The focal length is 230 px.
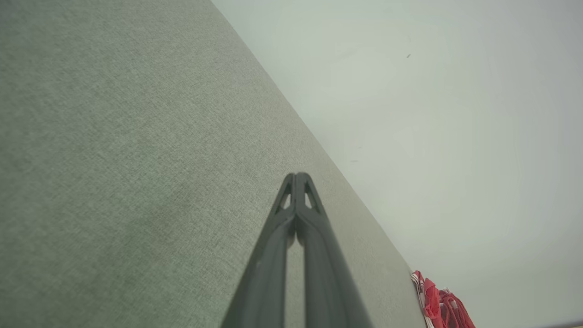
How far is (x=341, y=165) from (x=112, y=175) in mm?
583

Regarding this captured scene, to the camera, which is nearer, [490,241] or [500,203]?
[500,203]

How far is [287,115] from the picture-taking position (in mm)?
384

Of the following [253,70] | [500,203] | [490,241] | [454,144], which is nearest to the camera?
[253,70]

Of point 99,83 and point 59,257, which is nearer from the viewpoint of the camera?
point 59,257

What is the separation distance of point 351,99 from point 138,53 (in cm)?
46.5

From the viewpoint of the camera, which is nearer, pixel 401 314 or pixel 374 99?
pixel 401 314

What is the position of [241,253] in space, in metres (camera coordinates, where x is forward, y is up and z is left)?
(0.182, -0.072, 0.040)

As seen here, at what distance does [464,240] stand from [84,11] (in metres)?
1.023

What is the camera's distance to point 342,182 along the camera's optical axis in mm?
455

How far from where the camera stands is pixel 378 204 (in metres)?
0.716

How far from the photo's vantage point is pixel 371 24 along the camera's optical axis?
0.466 meters

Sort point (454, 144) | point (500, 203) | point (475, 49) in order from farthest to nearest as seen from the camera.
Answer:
point (500, 203), point (454, 144), point (475, 49)

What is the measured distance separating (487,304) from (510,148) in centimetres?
73.6

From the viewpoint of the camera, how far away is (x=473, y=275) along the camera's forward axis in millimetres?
836

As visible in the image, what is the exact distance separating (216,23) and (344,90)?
1.040 ft

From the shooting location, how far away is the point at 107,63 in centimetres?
16.4

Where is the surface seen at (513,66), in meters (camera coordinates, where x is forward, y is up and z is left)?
(0.466, 0.215, -0.488)

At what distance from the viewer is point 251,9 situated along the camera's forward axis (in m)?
0.481

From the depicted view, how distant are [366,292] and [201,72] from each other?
346mm

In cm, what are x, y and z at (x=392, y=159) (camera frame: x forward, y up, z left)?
(62.7, 1.3, -28.0)

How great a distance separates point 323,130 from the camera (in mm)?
608

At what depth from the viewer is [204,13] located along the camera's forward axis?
0.344 metres
